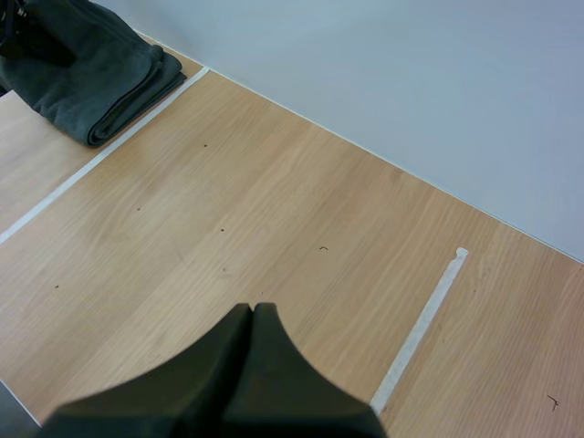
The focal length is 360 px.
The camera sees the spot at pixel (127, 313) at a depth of 0.37 meters.
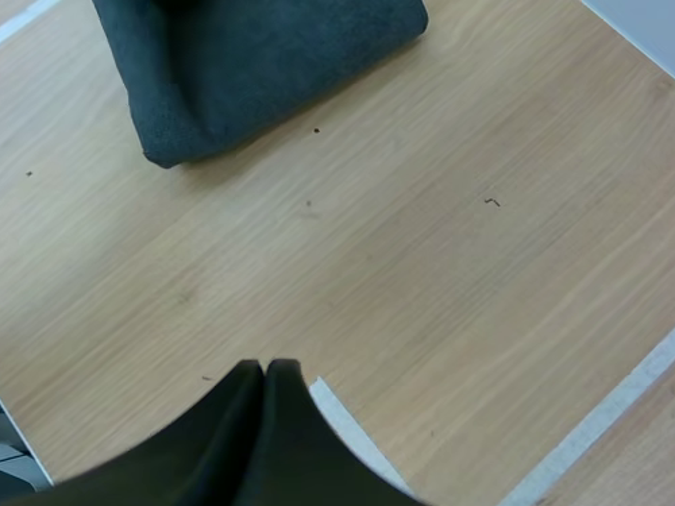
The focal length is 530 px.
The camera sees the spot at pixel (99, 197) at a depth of 0.33 meters.
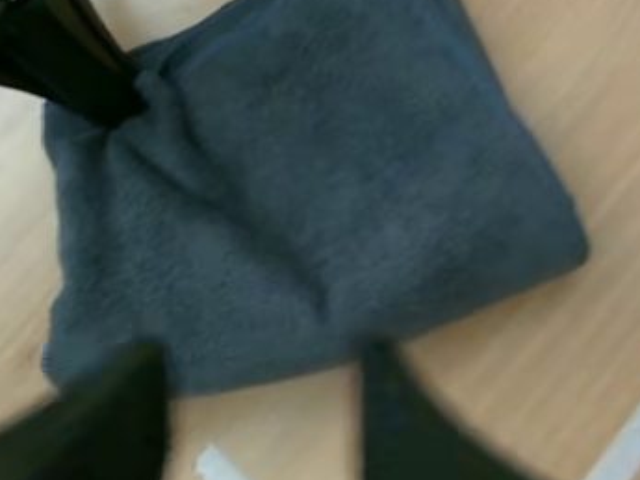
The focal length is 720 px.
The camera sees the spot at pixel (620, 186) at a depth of 0.28 meters.
